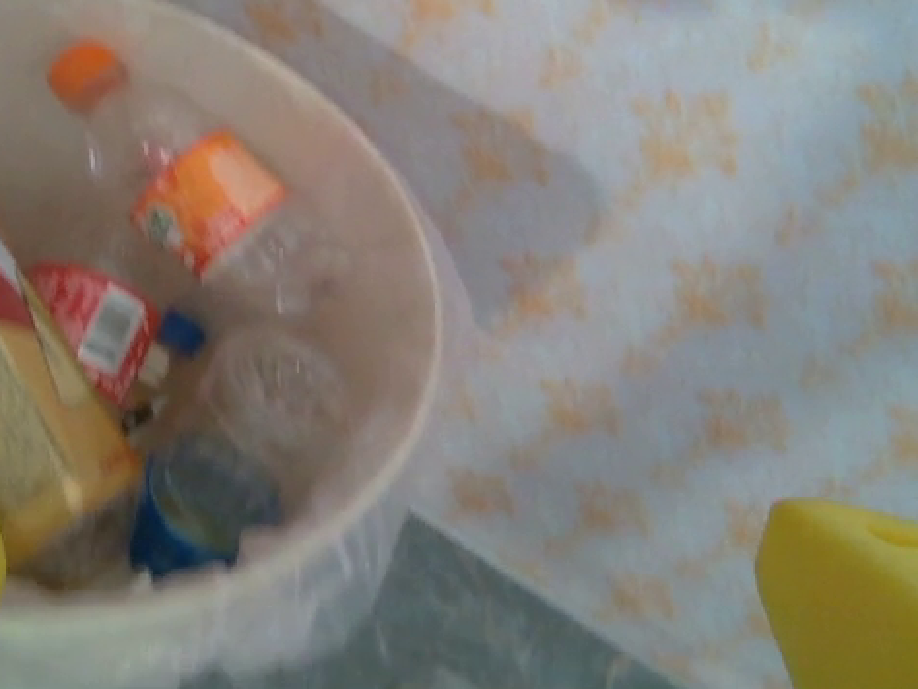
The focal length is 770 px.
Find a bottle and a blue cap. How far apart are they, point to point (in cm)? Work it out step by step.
Bottle: at (169, 162), depth ≈ 34.3 cm
Blue cap: at (181, 334), depth ≈ 35.0 cm
Difference in the image plane ≈ 7.8 cm
Depth difference = 35.0 − 34.3 = 0.7 cm
Total distance = √(difference in the image plane² + depth difference²) = √(7.8² + 0.7²) = 7.8 cm
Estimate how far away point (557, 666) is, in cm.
54.6
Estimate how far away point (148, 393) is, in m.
0.355
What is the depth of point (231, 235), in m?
0.319
